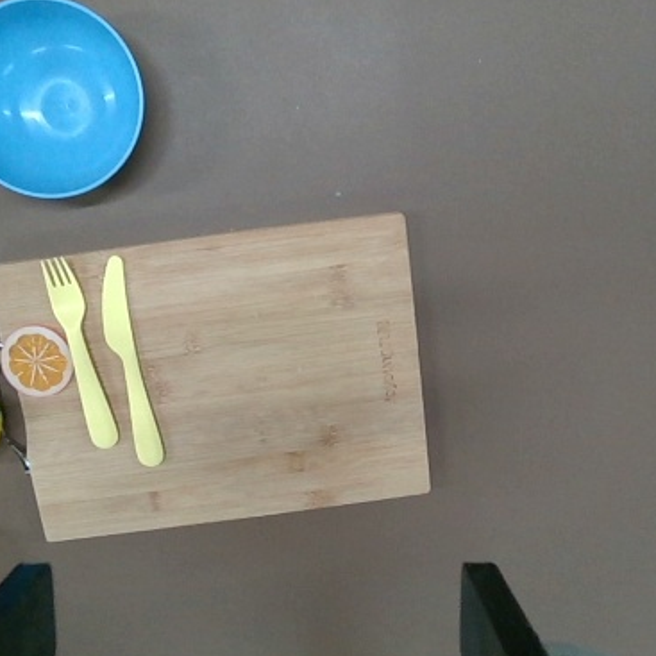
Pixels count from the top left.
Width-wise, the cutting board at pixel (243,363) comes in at 23.6 centimeters.
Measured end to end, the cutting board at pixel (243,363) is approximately 34.1 centimeters.
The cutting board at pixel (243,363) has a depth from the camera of 55.8 centimeters.
